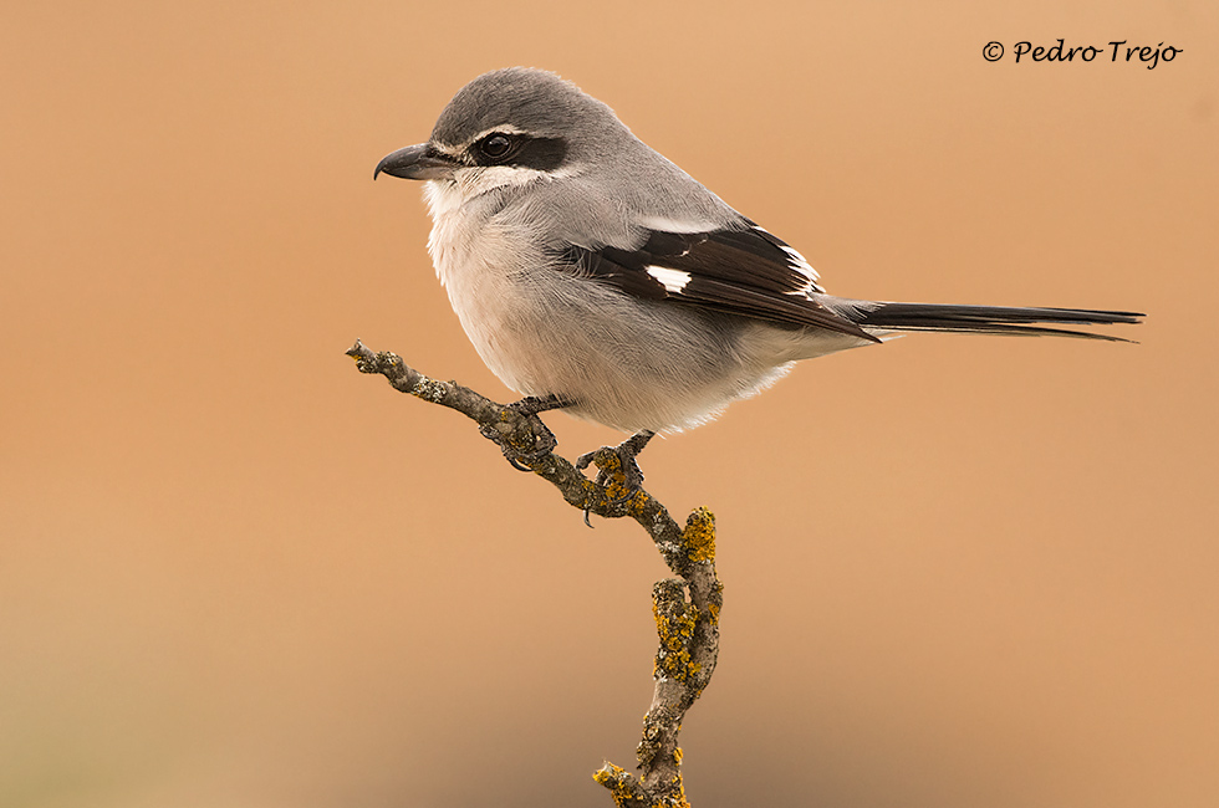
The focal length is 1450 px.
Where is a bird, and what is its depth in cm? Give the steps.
Location: (634, 272)
Endpoints: (373, 173), (1120, 341)
Size in the image = sqrt((1120 - 373)**2 + (341 - 173)**2) = 766 px
Real size ~ 22.5 cm
Distance = focal length * real size / size in the image = 1450 * 22.5 / 766 = 42.6 cm
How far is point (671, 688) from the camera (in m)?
0.379
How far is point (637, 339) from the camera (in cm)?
41.6
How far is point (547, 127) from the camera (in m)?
0.441
